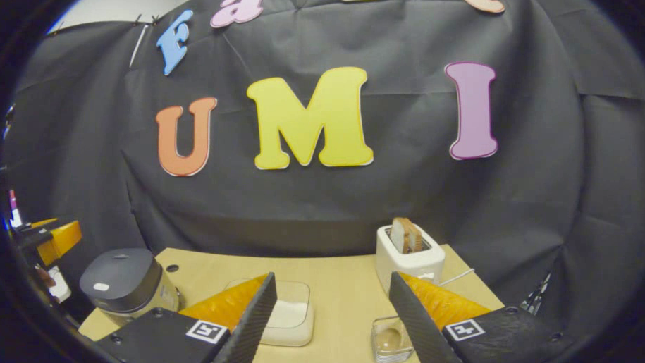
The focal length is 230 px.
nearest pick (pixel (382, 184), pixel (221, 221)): pixel (382, 184)
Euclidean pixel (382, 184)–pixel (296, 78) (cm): 41.7
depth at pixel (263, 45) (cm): 60.8
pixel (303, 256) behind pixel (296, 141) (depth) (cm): 12.0
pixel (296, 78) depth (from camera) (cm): 60.5
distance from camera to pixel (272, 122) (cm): 64.9
